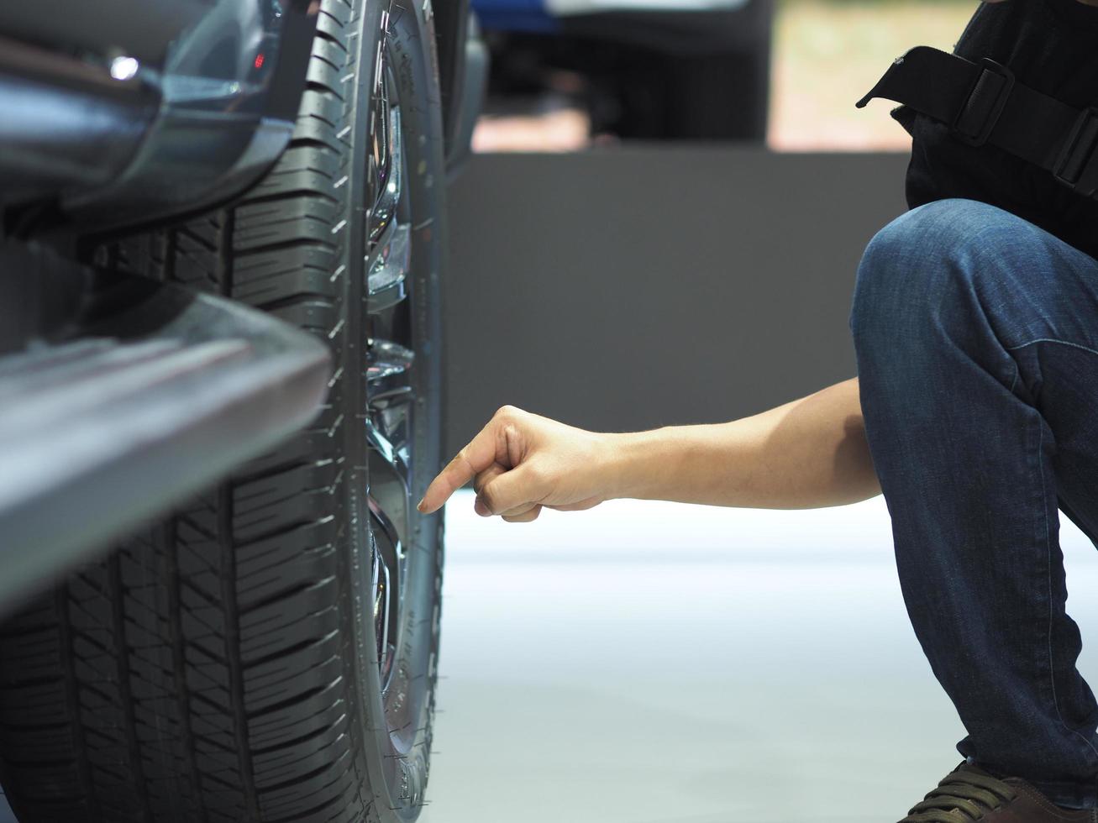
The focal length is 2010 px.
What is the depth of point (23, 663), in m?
1.184
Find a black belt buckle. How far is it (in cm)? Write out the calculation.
Location: (994, 107)
Edge pixels: (968, 143), (1001, 64)
Size in pixels = √((1001 − 968)² + (143 − 64)²) = 86 px
Real size ≈ 6.0 cm
Distance from the camera = focal length × real size / size in pixels = 2010 × 6.0 / 86 = 140.2 cm
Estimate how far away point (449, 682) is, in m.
1.772
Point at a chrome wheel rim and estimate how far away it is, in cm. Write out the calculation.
Location: (386, 371)
Edge pixels: (380, 53), (391, 700)
Size in pixels = √((391 − 380)² + (700 − 53)²) = 647 px
Real size ≈ 48.0 cm
Distance from the camera = focal length × real size / size in pixels = 2010 × 48.0 / 647 = 149.1 cm
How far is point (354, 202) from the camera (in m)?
1.150
